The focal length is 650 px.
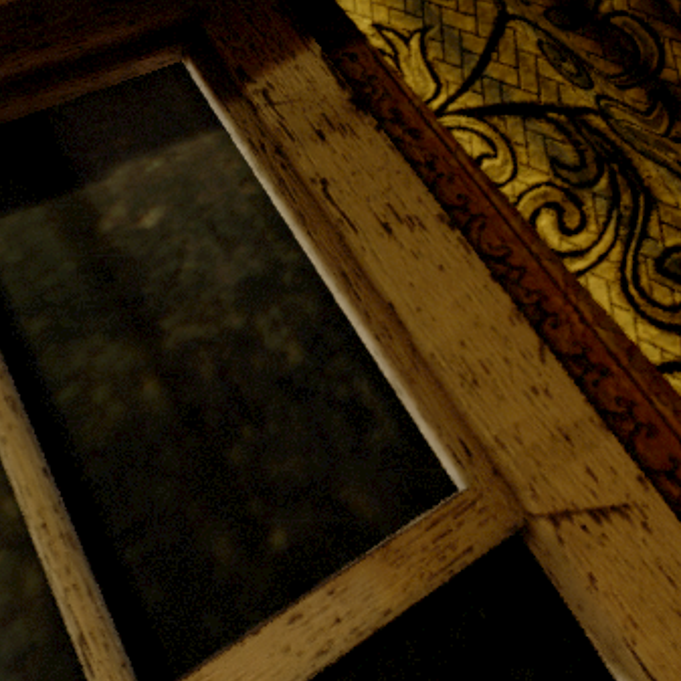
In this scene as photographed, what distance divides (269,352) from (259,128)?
30cm

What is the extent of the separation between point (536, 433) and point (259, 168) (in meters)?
0.44

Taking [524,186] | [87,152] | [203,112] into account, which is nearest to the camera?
[524,186]

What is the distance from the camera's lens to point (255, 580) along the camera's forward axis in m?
0.68

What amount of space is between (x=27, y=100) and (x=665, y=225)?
742mm

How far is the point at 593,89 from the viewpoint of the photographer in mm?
698

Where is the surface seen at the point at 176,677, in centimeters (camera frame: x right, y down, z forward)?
(-16, 31, 64)

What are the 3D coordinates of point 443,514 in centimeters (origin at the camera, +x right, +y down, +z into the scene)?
(10, 17, 71)

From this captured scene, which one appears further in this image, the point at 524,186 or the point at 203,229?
the point at 203,229

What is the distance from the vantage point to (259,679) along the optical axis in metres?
0.63

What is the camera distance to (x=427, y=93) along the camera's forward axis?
0.69 m

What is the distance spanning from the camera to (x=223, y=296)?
0.77 meters

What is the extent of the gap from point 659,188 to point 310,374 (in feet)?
1.32

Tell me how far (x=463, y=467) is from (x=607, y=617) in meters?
0.18

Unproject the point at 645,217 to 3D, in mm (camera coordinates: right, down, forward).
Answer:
(286, -123, 655)

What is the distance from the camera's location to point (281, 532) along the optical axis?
705 millimetres

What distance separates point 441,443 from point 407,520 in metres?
0.09

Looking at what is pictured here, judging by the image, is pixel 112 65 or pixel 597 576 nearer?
pixel 597 576

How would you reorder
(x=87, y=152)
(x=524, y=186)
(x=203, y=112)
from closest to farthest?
1. (x=524, y=186)
2. (x=87, y=152)
3. (x=203, y=112)

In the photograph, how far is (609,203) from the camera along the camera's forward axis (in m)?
0.66

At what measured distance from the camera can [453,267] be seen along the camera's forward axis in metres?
0.76

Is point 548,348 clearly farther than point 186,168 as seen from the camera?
No

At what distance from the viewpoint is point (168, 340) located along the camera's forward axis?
736 mm
